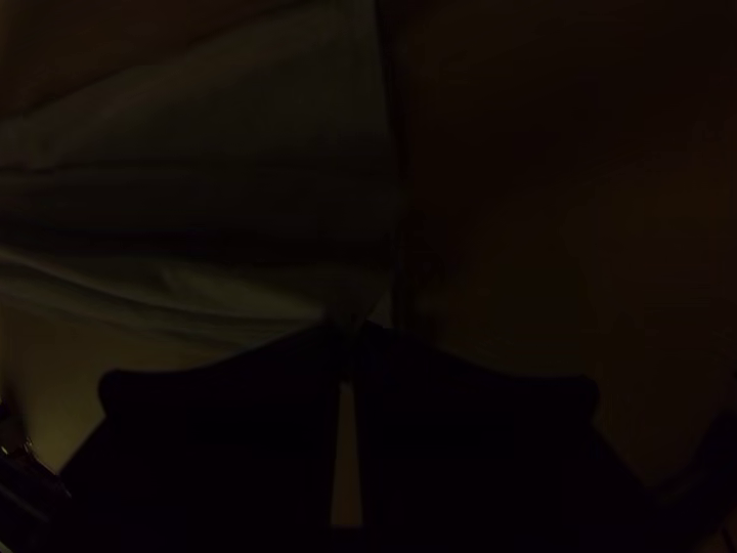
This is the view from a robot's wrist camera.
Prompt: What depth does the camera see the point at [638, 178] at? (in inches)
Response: 6.0 inches

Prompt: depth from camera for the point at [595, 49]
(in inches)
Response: 5.4 inches

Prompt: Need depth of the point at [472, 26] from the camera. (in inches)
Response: 5.6 inches

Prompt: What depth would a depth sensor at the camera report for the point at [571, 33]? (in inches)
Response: 5.3 inches

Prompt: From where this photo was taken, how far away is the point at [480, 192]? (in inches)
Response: 6.6 inches

